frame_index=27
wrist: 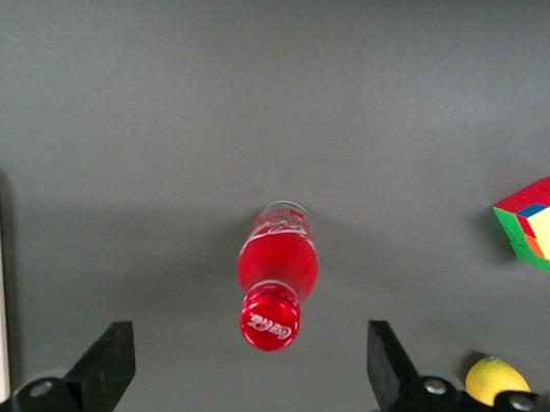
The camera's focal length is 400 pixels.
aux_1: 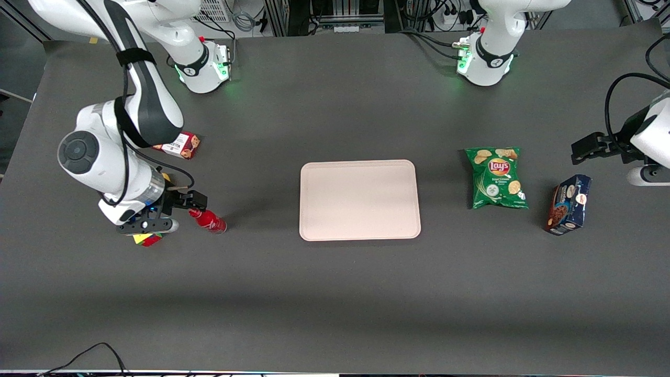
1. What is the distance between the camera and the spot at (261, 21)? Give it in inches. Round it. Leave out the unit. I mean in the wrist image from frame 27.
13
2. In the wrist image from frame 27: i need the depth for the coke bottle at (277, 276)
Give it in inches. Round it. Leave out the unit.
8
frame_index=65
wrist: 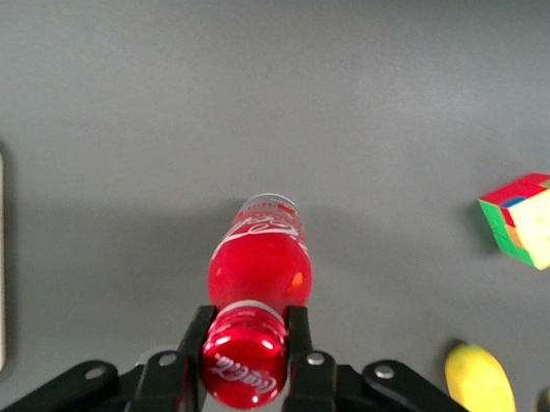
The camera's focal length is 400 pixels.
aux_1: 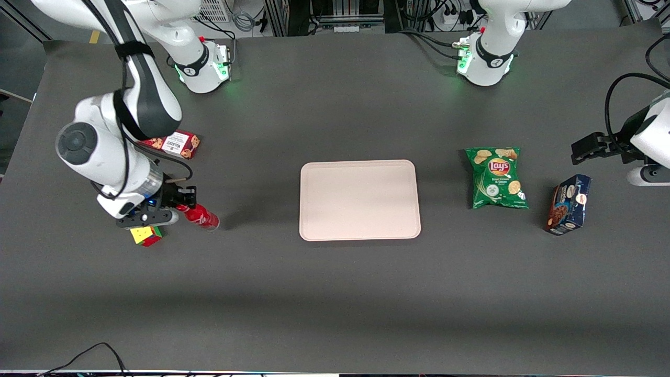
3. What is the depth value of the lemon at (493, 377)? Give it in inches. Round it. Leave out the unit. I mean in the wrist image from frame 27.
14
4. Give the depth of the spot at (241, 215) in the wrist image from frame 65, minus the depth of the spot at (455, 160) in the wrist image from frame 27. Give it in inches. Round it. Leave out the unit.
-4
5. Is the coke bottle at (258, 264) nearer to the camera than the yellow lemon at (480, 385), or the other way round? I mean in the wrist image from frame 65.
coke bottle
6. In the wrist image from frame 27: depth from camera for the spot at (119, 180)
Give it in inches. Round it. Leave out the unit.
14
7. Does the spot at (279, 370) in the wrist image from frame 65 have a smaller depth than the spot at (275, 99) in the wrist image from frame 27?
Yes.
